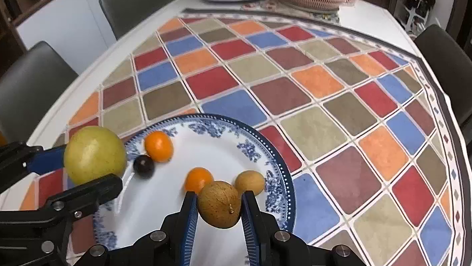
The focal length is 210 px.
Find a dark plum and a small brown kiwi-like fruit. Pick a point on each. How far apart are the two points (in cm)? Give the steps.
Dark plum: pixel (143, 166), depth ≈ 21.7 cm
Small brown kiwi-like fruit: pixel (218, 204), depth ≈ 10.7 cm
Offset in the image plane ≈ 8.4 cm
Depth offset = 21.7 − 10.7 = 11.0 cm
Straight-line distance = √(offset in the image plane² + depth offset²) = √(8.4² + 11.0²) = 13.8 cm
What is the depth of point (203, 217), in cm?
11.2
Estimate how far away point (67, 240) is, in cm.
7.4
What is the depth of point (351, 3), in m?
0.528
